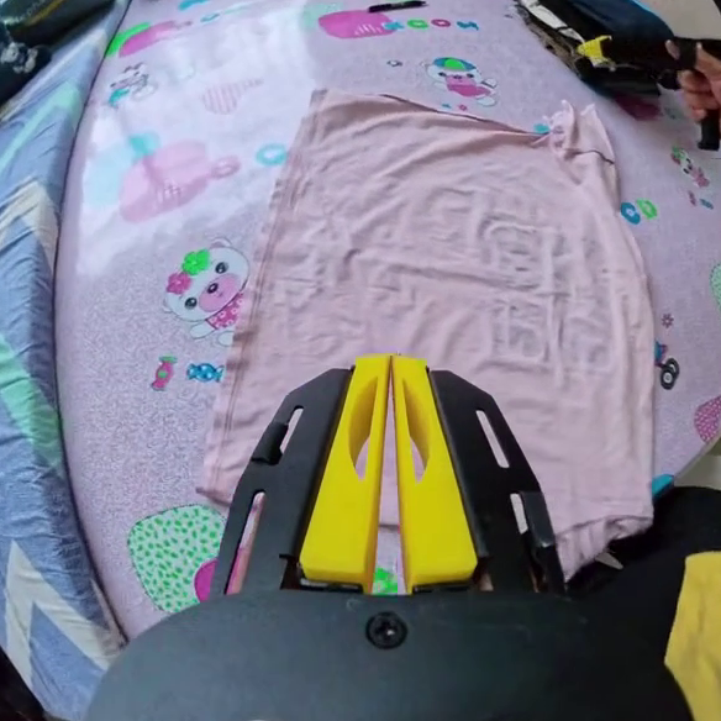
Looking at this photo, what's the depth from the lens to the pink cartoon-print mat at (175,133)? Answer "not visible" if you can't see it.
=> 45.8 cm
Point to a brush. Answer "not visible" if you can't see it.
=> not visible
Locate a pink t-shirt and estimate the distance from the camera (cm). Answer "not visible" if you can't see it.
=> (447,257), 41.5 cm
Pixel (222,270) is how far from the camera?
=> 41.0 cm
